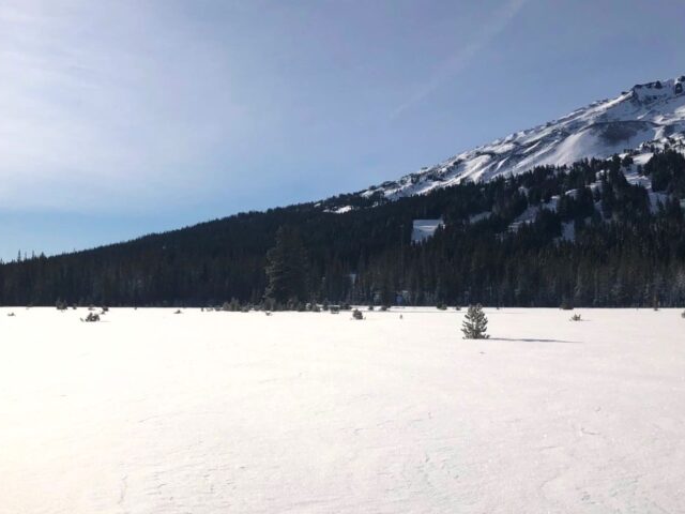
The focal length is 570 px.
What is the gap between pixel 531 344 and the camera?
721 inches

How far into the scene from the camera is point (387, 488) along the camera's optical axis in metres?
5.22

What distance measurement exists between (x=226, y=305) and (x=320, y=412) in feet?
180

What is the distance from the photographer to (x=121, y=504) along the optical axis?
489cm

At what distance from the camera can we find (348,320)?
34622 millimetres

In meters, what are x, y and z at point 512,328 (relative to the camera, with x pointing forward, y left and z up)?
(27.10, -8.17, -3.44)

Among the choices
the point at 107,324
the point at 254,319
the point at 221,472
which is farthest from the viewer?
the point at 254,319

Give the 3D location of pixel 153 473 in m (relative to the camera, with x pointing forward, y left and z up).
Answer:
(5.69, 1.89, -2.17)

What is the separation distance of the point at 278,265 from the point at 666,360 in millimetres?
47988

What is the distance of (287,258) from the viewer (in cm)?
5931

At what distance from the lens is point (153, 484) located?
17.6 ft

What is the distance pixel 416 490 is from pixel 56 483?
3.43 meters

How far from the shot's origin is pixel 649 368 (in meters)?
12.1

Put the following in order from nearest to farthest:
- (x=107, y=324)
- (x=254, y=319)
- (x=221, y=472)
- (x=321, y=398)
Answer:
1. (x=221, y=472)
2. (x=321, y=398)
3. (x=107, y=324)
4. (x=254, y=319)

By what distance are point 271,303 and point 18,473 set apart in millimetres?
51413

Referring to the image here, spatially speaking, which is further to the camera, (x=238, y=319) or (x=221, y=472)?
(x=238, y=319)

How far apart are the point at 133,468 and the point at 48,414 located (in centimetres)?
349

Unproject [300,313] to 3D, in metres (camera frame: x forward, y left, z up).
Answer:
(49.12, 3.66, -4.90)

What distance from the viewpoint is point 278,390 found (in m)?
10.4

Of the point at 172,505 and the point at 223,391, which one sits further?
the point at 223,391

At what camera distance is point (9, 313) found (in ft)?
169

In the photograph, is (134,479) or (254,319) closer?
(134,479)

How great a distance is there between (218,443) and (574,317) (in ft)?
99.4
